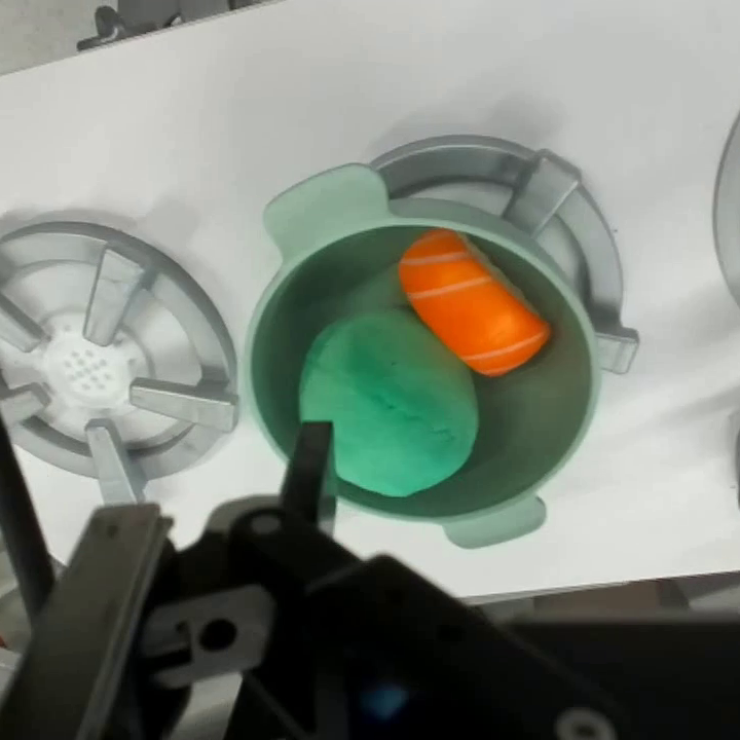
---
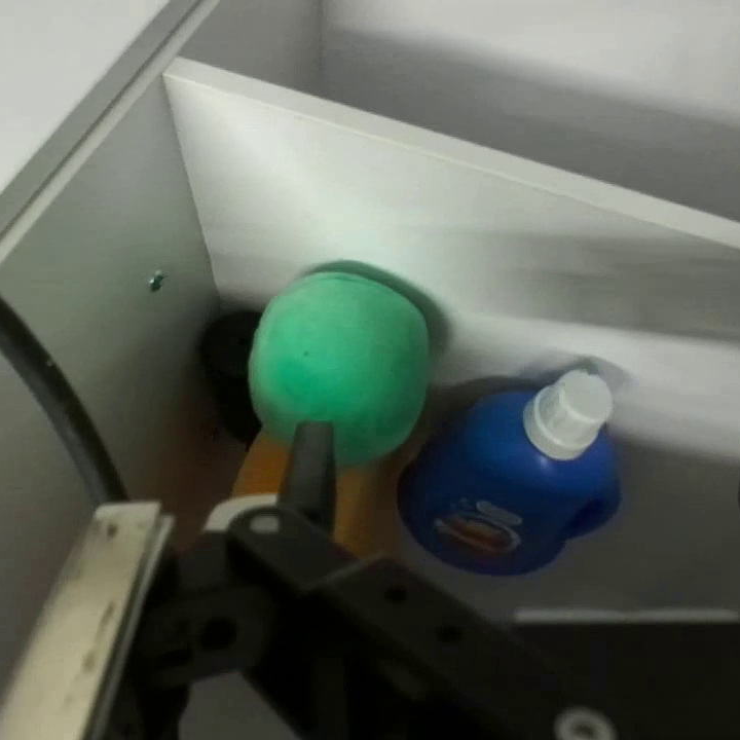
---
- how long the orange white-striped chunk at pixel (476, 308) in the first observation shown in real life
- 5.6 cm
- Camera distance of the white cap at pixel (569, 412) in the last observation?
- 24.2 cm
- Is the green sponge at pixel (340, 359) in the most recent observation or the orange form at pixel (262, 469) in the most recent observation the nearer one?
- The green sponge
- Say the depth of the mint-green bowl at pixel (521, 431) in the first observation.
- 28.2 cm
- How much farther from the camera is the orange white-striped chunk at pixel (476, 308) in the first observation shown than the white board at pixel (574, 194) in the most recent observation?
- 4.5 cm
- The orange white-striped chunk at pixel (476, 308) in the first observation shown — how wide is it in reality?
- 2.9 cm
